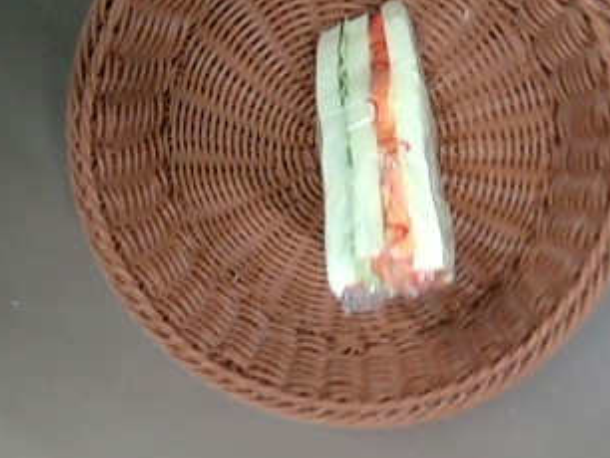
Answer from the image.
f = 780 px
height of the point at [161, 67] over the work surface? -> Relative to the work surface, the height of the point at [161, 67] is 1.8 cm.
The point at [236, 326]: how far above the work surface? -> Relative to the work surface, the height of the point at [236, 326] is 3.0 cm.
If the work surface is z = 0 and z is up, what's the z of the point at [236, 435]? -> Relative to the work surface, the height of the point at [236, 435] is 0.0 cm.
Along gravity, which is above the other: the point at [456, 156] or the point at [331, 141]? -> Of the point at [456, 156] and the point at [331, 141], the point at [331, 141] is higher.
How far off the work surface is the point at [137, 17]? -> The point at [137, 17] is 4.2 cm above the work surface.
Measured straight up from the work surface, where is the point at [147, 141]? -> Measured up from the work surface, the point at [147, 141] is at 2.1 cm.
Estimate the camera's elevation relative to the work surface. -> The lens's height over the work surface is 44.7 cm.
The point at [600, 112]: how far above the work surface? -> Measured up from the work surface, the point at [600, 112] is at 4.7 cm.
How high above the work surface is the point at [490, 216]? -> Measured up from the work surface, the point at [490, 216] is at 1.9 cm.
